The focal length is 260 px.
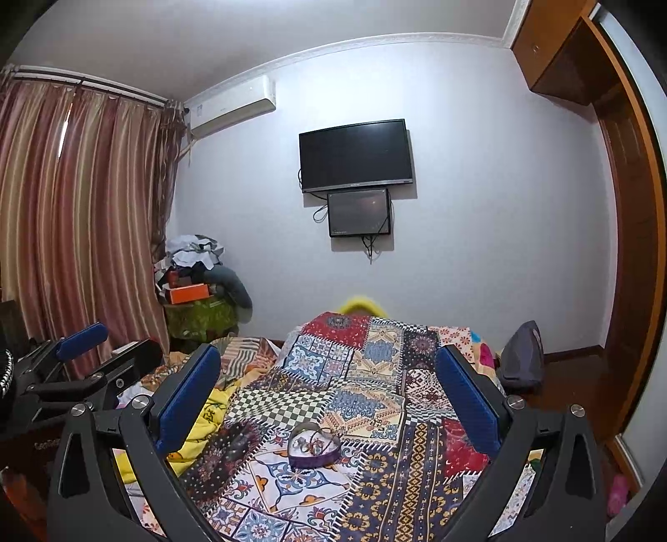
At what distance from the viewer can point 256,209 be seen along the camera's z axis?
1.864 metres

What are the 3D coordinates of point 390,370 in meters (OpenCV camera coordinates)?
(0.216, 0.312, 0.788)

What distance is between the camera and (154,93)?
158.2 cm

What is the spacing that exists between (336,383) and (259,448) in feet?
1.152

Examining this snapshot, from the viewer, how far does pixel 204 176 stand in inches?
78.48

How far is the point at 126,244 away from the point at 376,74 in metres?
2.262

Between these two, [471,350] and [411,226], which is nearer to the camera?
[471,350]

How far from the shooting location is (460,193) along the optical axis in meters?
1.396

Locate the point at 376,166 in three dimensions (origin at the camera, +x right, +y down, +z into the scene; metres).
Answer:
(0.321, -0.682, 1.479)

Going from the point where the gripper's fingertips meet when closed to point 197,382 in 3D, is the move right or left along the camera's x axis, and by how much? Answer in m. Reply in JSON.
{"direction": "left", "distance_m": 0.054}

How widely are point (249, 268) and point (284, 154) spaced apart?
2.992 ft

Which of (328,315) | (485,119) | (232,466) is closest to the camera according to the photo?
(232,466)

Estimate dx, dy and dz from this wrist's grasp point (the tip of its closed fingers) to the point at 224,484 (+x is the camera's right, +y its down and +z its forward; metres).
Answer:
(-0.179, 0.332, 0.187)

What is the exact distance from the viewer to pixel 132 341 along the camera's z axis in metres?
1.508

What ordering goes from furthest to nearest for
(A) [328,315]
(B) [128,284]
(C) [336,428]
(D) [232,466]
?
(B) [128,284], (A) [328,315], (C) [336,428], (D) [232,466]

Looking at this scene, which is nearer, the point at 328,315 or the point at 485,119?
the point at 328,315

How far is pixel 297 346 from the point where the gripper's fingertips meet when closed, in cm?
78.5

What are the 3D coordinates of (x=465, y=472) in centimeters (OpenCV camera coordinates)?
(21.8, 30.4, 26.7)

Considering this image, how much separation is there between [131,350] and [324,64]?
2189mm

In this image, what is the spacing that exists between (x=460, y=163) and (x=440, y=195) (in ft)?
0.878

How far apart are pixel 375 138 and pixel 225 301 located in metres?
1.575

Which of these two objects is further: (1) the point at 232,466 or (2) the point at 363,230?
(2) the point at 363,230

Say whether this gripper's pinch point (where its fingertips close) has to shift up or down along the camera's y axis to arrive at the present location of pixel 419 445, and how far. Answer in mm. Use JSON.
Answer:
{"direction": "down", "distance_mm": 278}

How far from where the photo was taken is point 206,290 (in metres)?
1.649

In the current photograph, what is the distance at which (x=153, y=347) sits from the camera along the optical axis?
0.404 feet

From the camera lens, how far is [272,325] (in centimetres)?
197.5

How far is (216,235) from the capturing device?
2.016m
